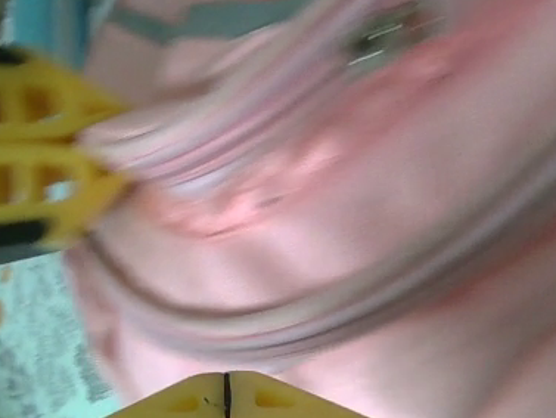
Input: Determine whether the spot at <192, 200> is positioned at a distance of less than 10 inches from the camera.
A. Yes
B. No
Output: A
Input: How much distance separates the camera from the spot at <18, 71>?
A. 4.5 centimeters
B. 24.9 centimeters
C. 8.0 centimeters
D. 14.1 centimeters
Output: D
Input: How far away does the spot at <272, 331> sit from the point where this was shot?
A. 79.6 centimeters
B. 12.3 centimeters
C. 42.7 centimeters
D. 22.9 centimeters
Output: B
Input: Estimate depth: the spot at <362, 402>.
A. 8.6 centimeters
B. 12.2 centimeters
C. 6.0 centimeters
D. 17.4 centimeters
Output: B
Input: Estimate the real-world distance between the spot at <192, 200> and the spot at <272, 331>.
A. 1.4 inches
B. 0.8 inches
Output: A
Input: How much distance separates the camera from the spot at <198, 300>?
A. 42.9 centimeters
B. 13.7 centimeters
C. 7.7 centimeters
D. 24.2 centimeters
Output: B
